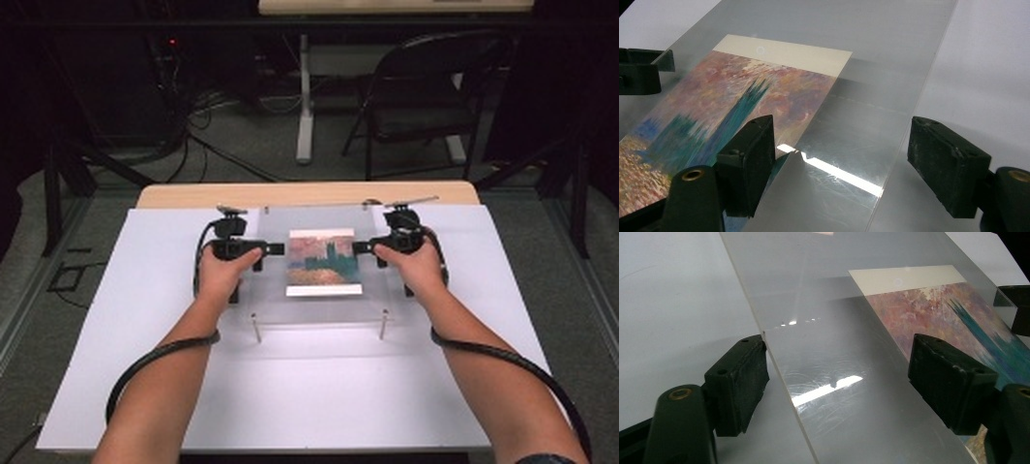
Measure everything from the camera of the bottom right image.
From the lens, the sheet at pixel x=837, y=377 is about 122 mm away.
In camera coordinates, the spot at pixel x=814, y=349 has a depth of 123 mm.
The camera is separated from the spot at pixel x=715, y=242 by 130 mm.
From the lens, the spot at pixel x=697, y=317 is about 110 mm away.
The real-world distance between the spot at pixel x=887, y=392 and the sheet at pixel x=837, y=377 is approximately 38 mm.
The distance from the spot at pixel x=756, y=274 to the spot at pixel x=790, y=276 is 24 mm.
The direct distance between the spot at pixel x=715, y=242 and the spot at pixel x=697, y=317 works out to 54 mm.
